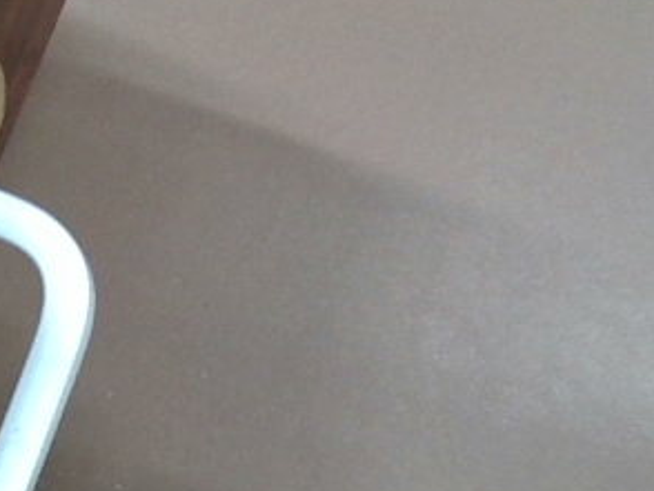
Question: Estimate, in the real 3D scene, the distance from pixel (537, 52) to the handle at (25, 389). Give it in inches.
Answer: 9.6 inches

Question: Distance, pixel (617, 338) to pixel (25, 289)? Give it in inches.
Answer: 8.0 inches

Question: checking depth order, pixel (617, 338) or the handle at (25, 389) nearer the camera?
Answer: The handle at (25, 389)

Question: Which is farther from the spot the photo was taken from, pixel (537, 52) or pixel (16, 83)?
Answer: Pixel (537, 52)

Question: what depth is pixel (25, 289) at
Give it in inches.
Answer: 11.2 inches

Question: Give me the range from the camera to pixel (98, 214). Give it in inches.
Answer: 11.5 inches

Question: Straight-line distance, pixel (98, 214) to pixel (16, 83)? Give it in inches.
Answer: 5.0 inches

